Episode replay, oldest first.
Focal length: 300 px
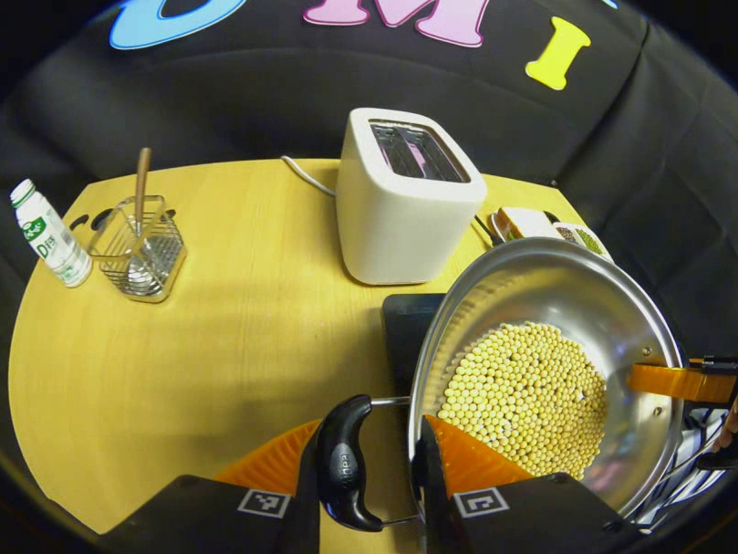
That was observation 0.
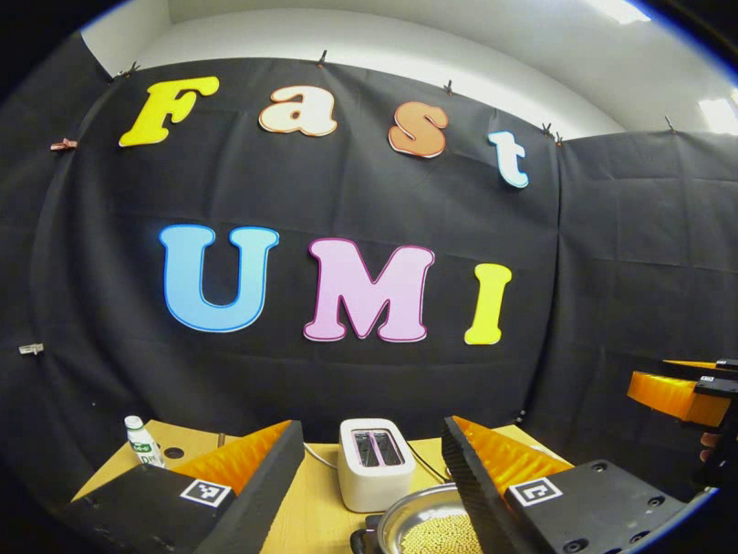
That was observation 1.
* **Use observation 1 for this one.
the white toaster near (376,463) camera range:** 16.8 in
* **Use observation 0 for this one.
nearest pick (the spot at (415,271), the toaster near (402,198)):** The toaster near (402,198)
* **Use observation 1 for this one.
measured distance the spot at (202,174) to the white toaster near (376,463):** 35.2 in
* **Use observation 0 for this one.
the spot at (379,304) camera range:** 13.9 in
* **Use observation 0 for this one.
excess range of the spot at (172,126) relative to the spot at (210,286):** 3.9 in
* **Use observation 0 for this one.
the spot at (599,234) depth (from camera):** 32.0 in
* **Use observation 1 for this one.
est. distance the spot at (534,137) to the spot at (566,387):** 47.6 in
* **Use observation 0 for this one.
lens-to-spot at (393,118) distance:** 13.6 in
